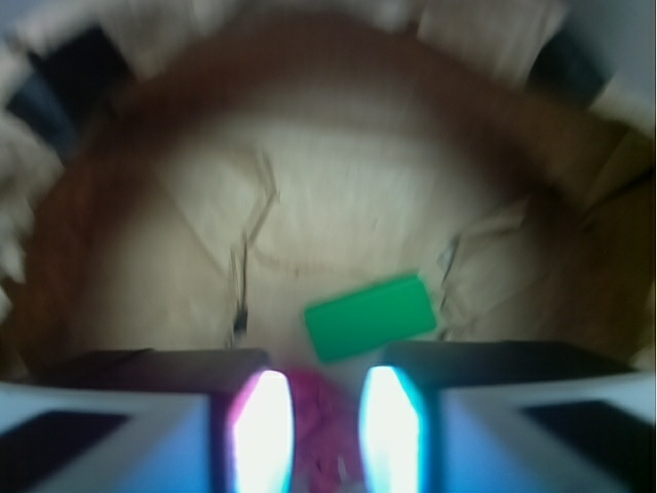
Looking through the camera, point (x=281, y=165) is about 0.177m away.
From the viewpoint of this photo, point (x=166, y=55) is 0.106m away.
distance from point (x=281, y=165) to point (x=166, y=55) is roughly 0.080m
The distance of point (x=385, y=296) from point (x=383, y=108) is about 0.094m.
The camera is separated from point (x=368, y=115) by 0.172m.
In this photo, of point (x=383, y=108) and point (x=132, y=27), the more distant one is point (x=383, y=108).
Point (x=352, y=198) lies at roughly 0.176m from the camera.
